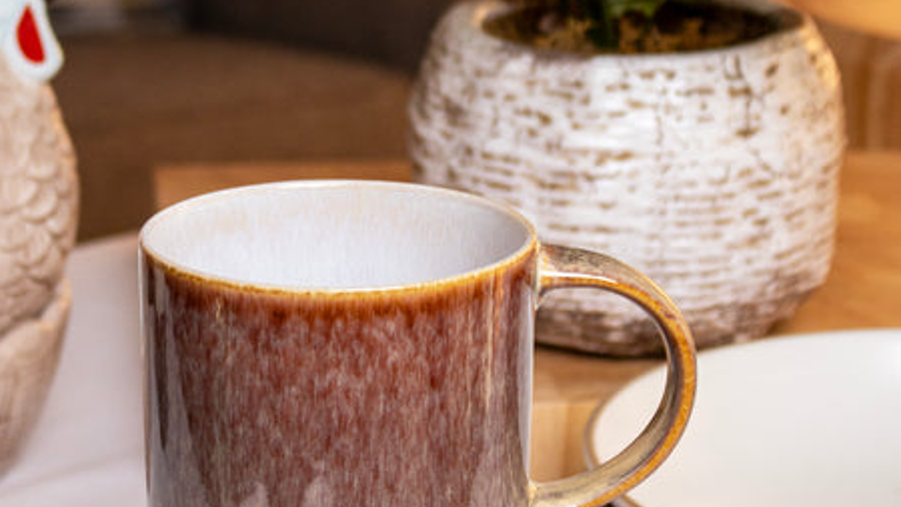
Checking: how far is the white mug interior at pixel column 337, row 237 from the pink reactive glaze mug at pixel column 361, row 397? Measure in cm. 7.7 cm.
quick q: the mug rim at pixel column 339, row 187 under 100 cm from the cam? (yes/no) Yes.
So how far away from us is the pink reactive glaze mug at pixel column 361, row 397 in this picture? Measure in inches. 19.9 in.
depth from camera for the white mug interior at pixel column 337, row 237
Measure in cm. 57.1 cm.
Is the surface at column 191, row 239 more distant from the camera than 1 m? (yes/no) No.
